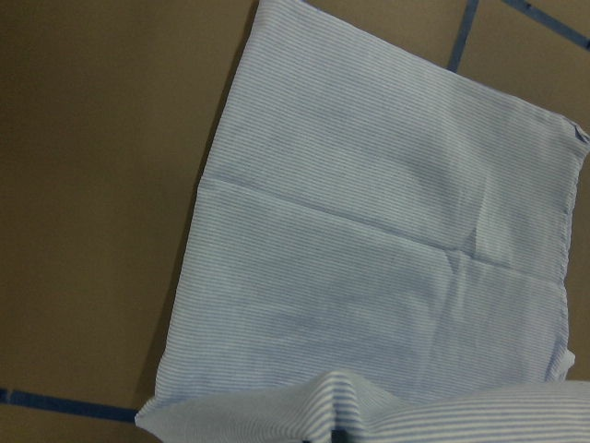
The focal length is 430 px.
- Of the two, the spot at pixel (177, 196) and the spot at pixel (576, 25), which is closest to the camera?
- The spot at pixel (177, 196).
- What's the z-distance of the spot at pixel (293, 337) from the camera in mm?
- Approx. 328 millimeters.
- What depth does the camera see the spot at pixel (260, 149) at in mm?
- Approx. 307 millimeters.
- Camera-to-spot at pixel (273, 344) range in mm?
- Approx. 325 millimeters.
